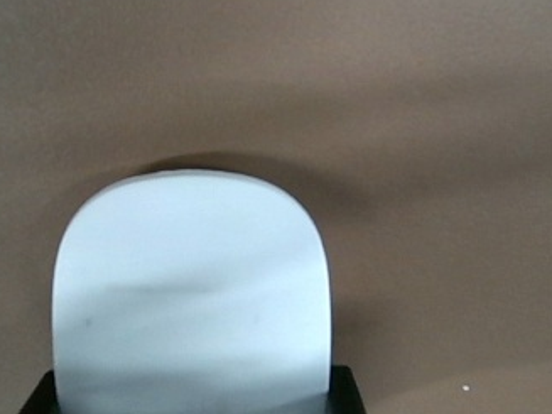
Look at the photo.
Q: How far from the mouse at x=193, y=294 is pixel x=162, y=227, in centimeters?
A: 1.6 centimeters.
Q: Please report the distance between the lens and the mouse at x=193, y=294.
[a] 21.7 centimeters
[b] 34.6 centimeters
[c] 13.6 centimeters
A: c
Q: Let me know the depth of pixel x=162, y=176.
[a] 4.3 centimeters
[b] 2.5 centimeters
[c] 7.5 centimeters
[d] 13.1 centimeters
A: d
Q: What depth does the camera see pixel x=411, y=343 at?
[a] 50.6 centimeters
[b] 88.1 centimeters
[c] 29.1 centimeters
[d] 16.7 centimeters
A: d
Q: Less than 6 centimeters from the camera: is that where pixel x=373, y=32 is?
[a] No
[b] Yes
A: a
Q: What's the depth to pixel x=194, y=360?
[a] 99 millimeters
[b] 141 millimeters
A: b
